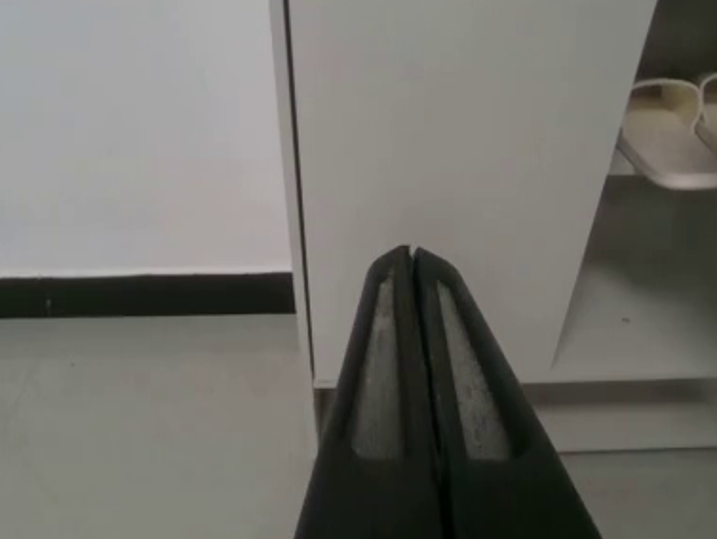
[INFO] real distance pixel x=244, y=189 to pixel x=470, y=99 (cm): 40.6
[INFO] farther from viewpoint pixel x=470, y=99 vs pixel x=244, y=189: pixel x=244, y=189
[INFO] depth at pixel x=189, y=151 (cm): 73.8
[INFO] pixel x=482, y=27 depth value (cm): 39.9
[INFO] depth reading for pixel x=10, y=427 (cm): 73.9
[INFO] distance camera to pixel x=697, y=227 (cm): 77.5
